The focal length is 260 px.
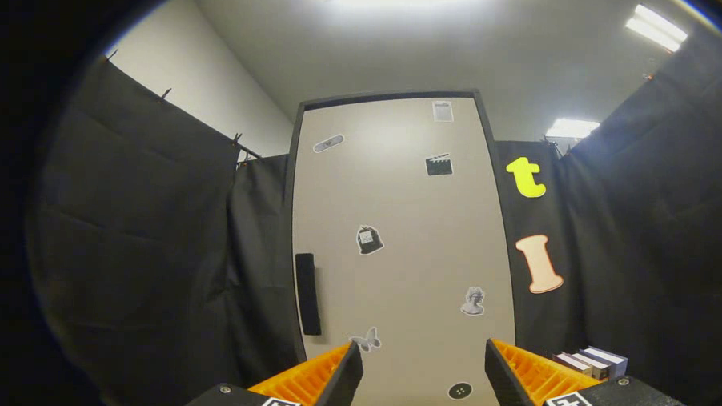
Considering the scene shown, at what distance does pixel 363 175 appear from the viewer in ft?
1.44

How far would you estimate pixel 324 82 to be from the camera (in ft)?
7.23

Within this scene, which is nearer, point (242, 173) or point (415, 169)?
point (415, 169)

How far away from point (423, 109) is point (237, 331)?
49.98 inches

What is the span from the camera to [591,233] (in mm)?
734

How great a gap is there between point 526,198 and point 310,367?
1394 mm

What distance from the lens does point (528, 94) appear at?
2.04 metres

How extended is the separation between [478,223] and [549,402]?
1.170 ft

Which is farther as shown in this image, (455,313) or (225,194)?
(225,194)

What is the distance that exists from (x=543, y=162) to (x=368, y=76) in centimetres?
171.3

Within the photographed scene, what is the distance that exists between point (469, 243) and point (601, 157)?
867 millimetres

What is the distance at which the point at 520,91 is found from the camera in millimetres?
2028

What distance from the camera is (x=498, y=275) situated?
343 millimetres

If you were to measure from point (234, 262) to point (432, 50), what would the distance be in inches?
85.35

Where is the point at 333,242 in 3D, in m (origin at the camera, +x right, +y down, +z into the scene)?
(-0.045, 0.069, 0.409)

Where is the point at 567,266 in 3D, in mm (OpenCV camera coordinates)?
(878, 297, 844)

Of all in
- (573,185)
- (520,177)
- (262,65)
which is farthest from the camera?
(262,65)

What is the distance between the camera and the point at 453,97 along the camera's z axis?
18.75 inches

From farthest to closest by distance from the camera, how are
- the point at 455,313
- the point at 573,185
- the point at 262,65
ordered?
the point at 262,65 → the point at 573,185 → the point at 455,313

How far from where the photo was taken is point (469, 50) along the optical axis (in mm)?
1678

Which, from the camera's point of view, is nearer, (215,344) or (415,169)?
(415,169)

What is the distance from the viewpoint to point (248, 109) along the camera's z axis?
2.01 metres

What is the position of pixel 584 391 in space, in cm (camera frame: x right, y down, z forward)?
(7.4, 7.6, 4.1)
